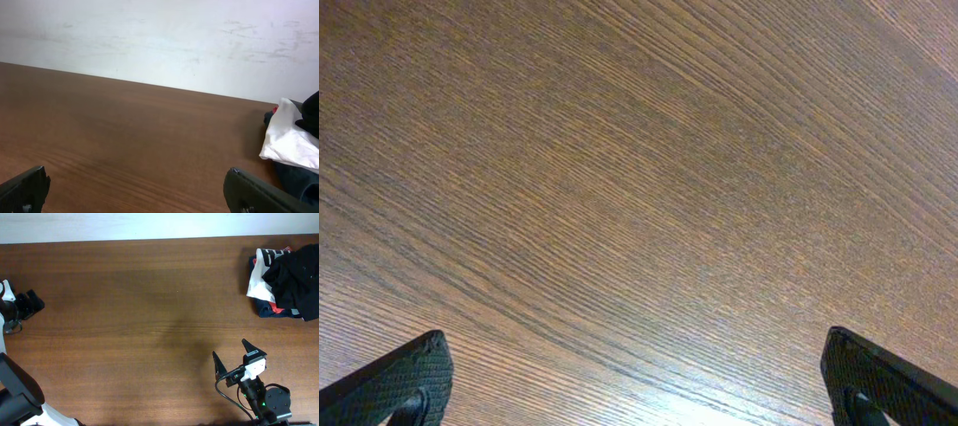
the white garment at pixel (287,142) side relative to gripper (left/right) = right
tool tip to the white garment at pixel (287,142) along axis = 17.4 cm
